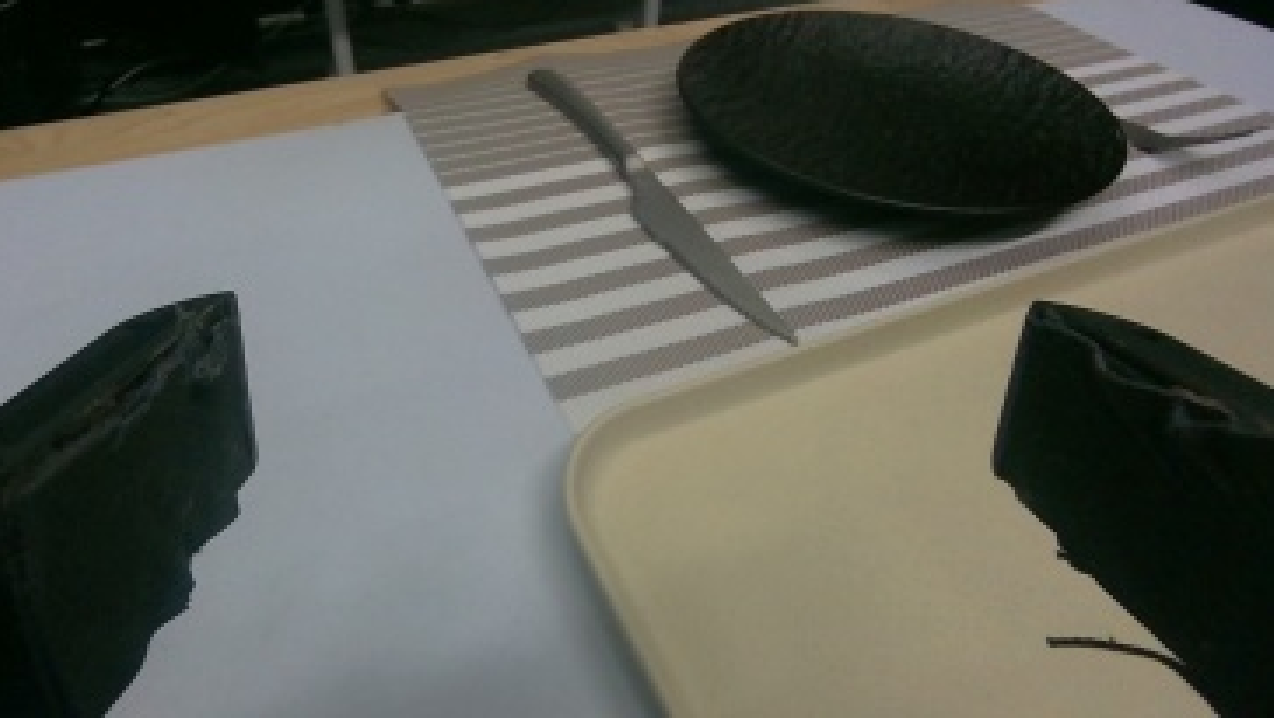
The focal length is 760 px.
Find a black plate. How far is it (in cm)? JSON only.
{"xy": [883, 110], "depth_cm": 39.2}
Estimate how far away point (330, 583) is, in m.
0.202
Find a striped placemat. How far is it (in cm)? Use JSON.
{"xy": [628, 327], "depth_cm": 27.8}
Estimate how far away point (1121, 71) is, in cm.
45.6
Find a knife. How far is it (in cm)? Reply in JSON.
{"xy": [659, 211], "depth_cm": 32.9}
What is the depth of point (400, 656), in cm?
18.8
